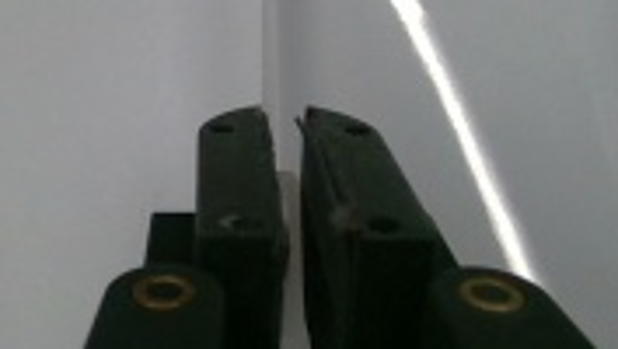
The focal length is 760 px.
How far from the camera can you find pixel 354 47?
13.9cm

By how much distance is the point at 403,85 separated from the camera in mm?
135

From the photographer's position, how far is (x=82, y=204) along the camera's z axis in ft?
0.411

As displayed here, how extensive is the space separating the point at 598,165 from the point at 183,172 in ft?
0.222

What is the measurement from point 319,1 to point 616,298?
0.070 m

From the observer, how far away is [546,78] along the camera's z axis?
13.6 centimetres

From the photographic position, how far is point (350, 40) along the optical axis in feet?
0.458

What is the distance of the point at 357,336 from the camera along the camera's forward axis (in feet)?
0.200

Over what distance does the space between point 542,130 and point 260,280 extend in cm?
8.2

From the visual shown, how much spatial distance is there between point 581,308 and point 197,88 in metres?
0.071

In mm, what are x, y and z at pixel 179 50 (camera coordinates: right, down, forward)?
(-24, -23, 138)

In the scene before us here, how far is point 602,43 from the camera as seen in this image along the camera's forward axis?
0.120 m

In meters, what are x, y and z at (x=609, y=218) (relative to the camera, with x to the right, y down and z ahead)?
(0.046, 0.006, 0.126)

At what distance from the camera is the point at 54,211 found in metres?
0.125

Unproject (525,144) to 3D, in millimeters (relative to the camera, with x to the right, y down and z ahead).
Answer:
(35, -5, 131)

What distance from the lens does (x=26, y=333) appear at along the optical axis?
0.382ft
